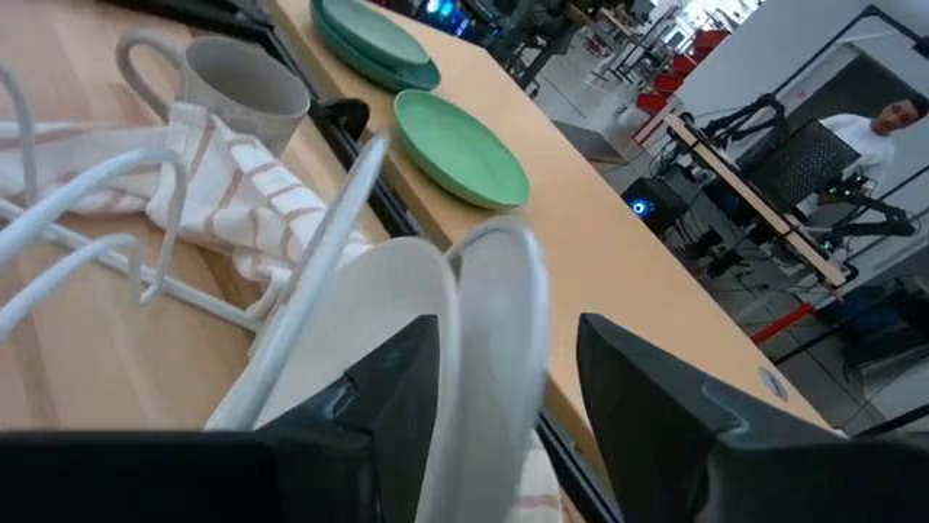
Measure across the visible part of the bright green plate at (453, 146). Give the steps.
True span ≈ 23.5 cm
Opposite edges: (396, 98), (519, 204)
Span in the image = sqrt((519 - 396)^2 + (204 - 98)^2) = 162 px
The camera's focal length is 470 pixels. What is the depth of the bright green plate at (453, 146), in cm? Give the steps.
Distance from the camera = focal length * true span / span in the image = 470 * 23.5 / 162 = 68.2 cm
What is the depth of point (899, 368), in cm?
313.0
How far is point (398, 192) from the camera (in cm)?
61.7
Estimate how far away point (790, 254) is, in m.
2.591
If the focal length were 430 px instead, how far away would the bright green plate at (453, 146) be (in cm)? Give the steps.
Distance from the camera = focal length * true span / span in the image = 430 * 23.5 / 162 = 62.4 cm
